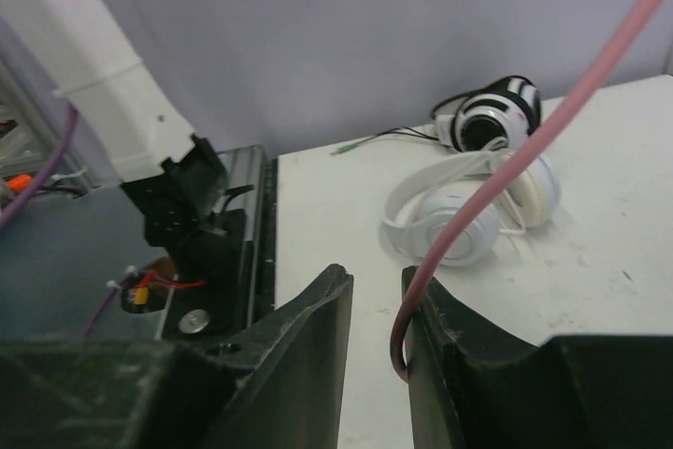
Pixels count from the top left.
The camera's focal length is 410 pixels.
side shift to align with the black-and-white headphones seen at column 490, row 112	135 mm to the right.
fingertip approach offset of the white headphones seen at column 531, row 196	208 mm.
the black-and-white headphones seen at column 490, row 112 offset from fingertips along pointing direction	346 mm.
the white headphones seen at column 531, row 196 left-right offset relative to the gripper	156 mm to the right.
